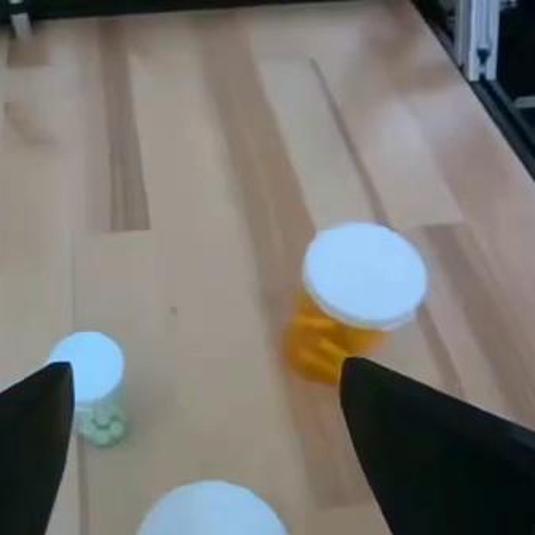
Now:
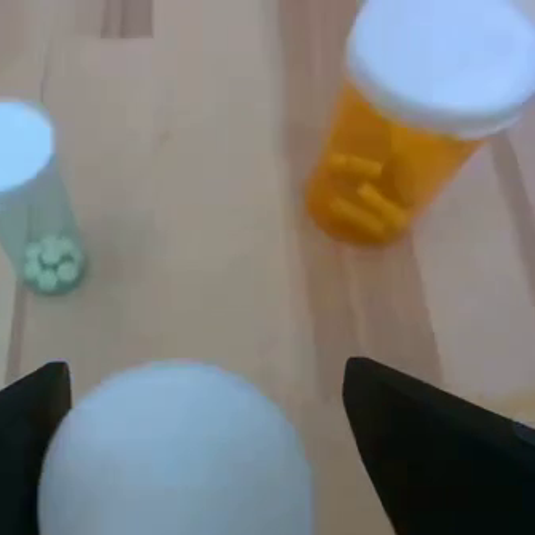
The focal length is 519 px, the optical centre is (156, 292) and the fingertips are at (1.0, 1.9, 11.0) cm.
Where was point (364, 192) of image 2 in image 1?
[323, 345]
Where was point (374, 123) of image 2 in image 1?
[324, 314]
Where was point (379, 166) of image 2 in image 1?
[331, 325]
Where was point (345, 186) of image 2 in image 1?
[309, 339]
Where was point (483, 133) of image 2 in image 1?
[394, 324]
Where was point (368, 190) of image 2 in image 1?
[326, 343]
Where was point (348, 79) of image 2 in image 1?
[303, 288]
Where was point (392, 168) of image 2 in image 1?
[340, 327]
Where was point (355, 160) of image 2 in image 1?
[314, 321]
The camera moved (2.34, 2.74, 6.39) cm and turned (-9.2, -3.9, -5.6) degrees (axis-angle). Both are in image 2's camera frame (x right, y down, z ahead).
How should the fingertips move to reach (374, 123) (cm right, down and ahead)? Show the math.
In image 1: (324, 314)
Lens distortion: small
Corrected for the turn = (324, 314) rotated by (9.2, 3.9, 5.6) degrees = (366, 249)
Shift in y = 249 - 123 = 126 px
Pixels from centre = 249 - 292 = -43 px
Depth = (focal length * move down - pixels from centre * move ahead) / shift = (519 * 2.74 - (-43) * 6.39) / 126 = (1422.06 - (-274.77)) / 126 = 1696.83 / 126 = 13.5 cm
Right of the camera = (x - centre x) * depth / focal length = (374 - 156) * 13.5 / 519 = 5.7 cm
Down from the camera = (y - centre y) * depth / focal length = (123 - 292) * 13.5 / 519 = -4.4 cm
From the fingertips = (right, down, depth) - fingertips = (5.7, -4.4, 13.5) - (1.0, 1.9, 11.0) = (4.7, -6.3, 2.5) cm
Is that point where the fingertips would close? no
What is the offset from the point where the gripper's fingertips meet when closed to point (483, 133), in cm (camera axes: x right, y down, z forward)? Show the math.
In image 1: (394, 324)
Lens distortion: small
Corrected for the turn = (394, 324) rotated by (9.2, 3.9, 5.6) degrees = (438, 266)
Shift in y = 266 - 133 = 133 px
Pixels from centre = 266 - 292 = -26 px
Depth = (focal length * move down - pixels from centre * move ahead) / shift = (519 * 2.74 - (-26) * 6.39) / 133 = (1422.06 - (-166.14)) / 133 = 1588.2 / 133 = 11.9 cm
Right of the camera = (x - centre x) * depth / focal length = (483 - 156) * 11.9 / 519 = 7.5 cm
Down from the camera = (y - centre y) * depth / focal length = (133 - 292) * 11.9 / 519 = -3.6 cm
From the fingertips = (right, down, depth) - fingertips = (7.5, -3.6, 11.9) - (1.0, 1.9, 11.0) = (6.5, -5.5, 0.9) cm
Is that point where the fingertips would close? no
